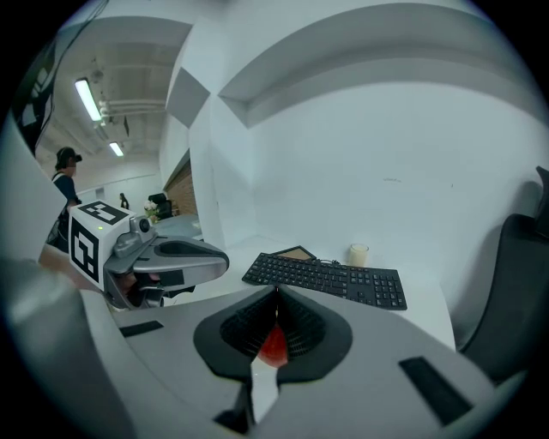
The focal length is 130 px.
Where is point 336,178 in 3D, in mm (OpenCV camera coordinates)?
(196, -134, 385)

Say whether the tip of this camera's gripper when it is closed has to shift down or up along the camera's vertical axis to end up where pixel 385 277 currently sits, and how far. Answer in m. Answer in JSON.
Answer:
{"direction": "down", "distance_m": 0.103}

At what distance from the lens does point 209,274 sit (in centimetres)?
13.1

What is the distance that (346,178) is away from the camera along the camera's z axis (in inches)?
14.37

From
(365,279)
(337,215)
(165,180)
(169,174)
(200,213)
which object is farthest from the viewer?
(165,180)

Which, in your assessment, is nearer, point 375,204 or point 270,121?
point 375,204

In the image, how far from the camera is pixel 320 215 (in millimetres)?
456

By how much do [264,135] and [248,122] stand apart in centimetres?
16.0

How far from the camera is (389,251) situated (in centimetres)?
31.7

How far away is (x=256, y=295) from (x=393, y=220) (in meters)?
0.411

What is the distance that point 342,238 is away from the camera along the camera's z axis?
417 mm

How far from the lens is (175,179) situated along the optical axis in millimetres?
2260

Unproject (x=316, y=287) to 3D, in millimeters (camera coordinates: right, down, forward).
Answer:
(103, 174, 304)

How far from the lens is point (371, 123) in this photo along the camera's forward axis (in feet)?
0.870

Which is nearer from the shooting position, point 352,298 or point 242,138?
point 352,298

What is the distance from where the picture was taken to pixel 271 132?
50.5 centimetres

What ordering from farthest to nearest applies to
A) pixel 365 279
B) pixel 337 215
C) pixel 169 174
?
pixel 169 174 → pixel 337 215 → pixel 365 279

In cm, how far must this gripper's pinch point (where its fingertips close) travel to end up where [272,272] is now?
28.7

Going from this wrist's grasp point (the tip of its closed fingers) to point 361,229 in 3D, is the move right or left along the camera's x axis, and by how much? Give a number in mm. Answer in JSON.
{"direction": "right", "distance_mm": 279}

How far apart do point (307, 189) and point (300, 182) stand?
3.9cm

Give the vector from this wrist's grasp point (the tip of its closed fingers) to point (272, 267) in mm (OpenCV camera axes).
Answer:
(-4, 97, 288)

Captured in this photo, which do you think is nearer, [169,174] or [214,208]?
[214,208]

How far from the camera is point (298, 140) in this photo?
43.4 cm

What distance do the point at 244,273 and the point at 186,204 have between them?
2168 millimetres

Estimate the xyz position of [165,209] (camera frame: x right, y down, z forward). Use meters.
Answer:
(-2.342, -0.227, 2.245)

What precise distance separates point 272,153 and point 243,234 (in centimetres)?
43.4

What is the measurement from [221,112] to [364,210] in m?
0.728
